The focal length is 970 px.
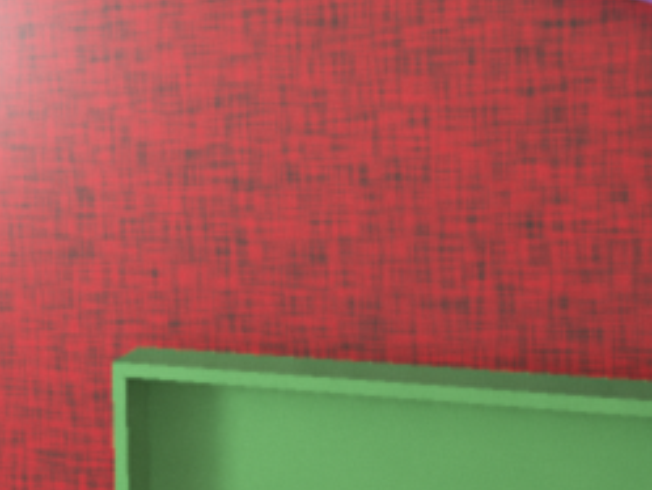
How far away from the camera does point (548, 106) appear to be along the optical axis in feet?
1.26

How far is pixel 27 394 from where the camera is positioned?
1.521 ft

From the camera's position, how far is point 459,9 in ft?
1.27

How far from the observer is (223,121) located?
0.42 meters

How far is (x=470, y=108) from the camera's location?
391 mm

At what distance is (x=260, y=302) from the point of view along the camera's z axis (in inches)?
16.80
